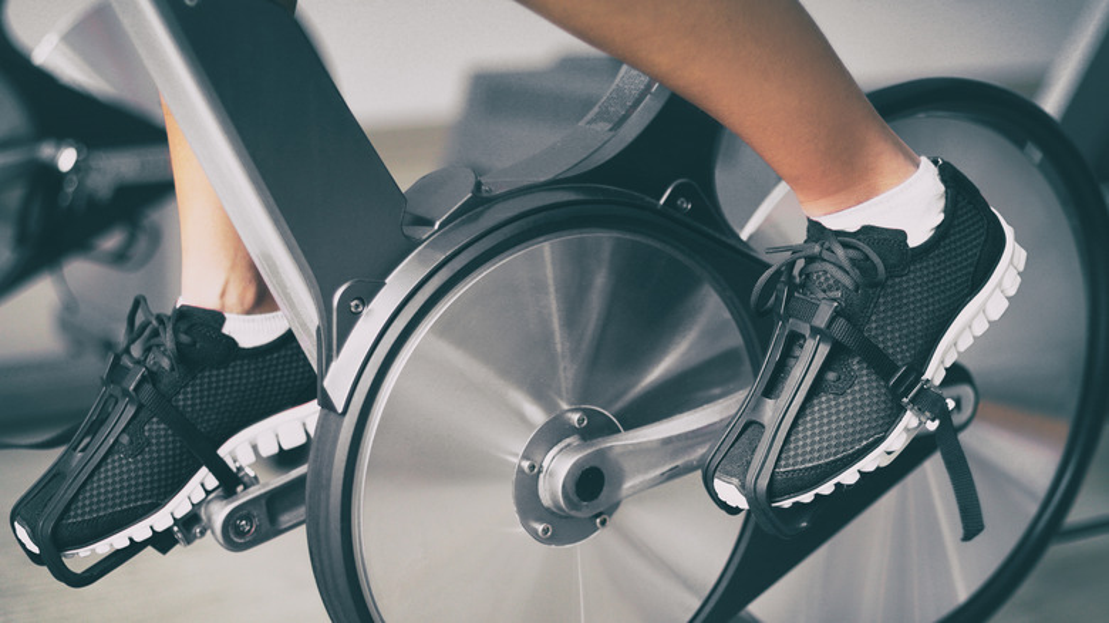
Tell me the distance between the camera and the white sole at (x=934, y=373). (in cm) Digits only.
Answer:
90.4
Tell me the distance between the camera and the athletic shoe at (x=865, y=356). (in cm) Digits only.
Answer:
86.7
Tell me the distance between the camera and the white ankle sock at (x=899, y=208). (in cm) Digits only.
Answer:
88.5
